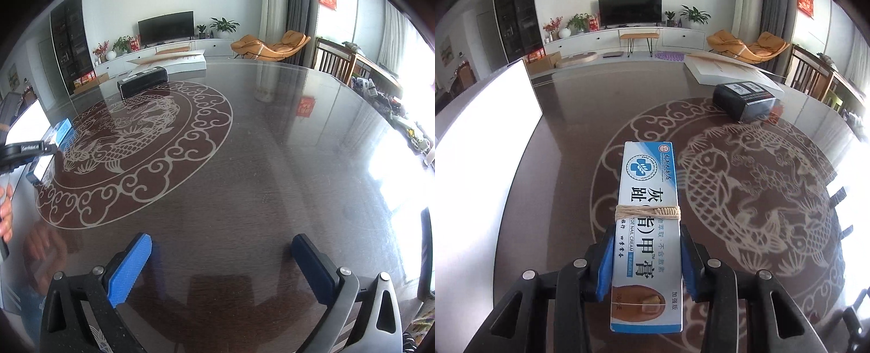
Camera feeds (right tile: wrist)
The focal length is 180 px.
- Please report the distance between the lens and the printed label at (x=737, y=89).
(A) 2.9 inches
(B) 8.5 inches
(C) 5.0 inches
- (B)
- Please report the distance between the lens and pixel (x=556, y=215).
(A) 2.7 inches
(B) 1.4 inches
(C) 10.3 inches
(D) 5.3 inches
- (D)
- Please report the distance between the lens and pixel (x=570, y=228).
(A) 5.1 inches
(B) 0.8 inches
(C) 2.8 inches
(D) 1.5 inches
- (A)
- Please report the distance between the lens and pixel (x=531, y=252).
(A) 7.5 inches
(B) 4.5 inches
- (B)
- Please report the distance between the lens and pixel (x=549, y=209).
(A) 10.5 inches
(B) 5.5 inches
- (B)
